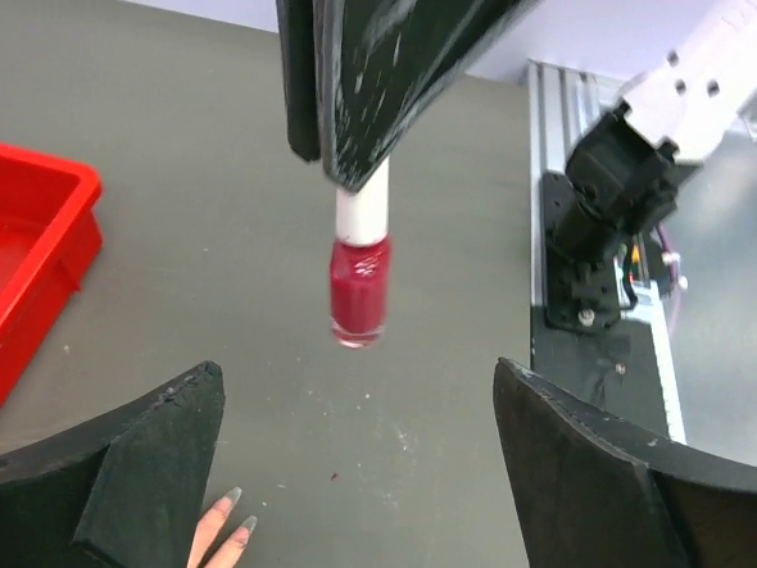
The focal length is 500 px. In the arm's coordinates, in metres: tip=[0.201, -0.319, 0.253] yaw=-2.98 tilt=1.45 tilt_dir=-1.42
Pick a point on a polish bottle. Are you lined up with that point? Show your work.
Polish bottle: at (359, 289)
Going straight down, the gripper lands at: (331, 523)
Offset right in the picture ≈ 0.000 m
Offset up in the picture ≈ 0.026 m
Picture right, in the arm's axes = (cos(yaw), sin(yaw)) = (cos(-2.98), sin(-2.98)) = (-0.987, -0.161)
Picture up, in the arm's axes = (-sin(yaw), cos(yaw)) = (0.161, -0.987)
Move = offset right × picture right + offset up × picture up = 0.000 × (-0.987, -0.161) + 0.026 × (0.161, -0.987) = (0.004, -0.026) m
Goal = tip + move = (0.201, -0.319) + (0.004, -0.026) = (0.205, -0.345) m
Distance to move = √(0.004² + (-0.026)²) = 0.026 m
Lined up (within 0.02 m)? 0.026 ≥ 0.02, so no
